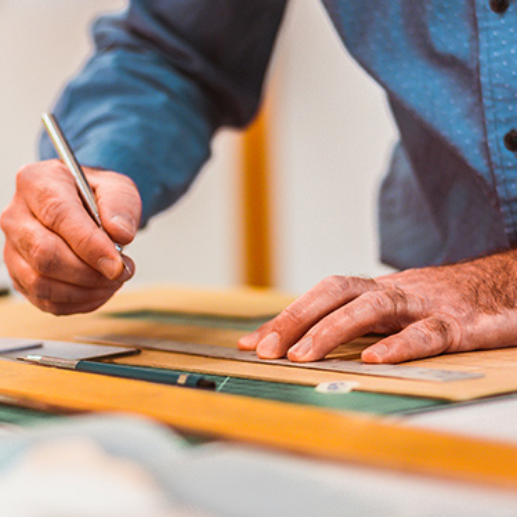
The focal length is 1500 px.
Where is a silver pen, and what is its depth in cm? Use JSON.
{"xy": [73, 169], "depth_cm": 94.3}
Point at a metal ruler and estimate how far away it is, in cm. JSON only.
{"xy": [285, 362], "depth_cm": 80.0}
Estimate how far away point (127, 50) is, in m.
1.208
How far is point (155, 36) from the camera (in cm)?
119.8
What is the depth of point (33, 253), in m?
0.925
